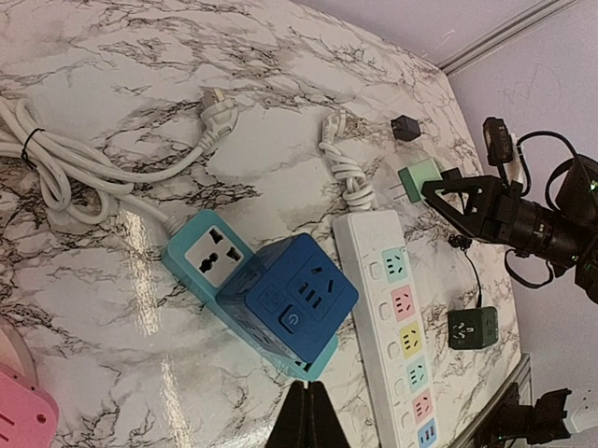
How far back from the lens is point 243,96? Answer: Depth: 12.0 in.
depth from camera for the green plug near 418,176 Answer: 13.1 in, roughly.
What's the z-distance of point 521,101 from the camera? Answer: 21.5 in from the camera.
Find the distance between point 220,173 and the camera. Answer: Approximately 10.6 in.
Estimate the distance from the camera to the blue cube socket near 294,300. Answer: The depth is 7.0 in.
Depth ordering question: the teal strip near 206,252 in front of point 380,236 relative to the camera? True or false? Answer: True.
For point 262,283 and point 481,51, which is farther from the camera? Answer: Looks like point 481,51.
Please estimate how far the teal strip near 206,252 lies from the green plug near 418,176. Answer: I'd say 9.5 in.
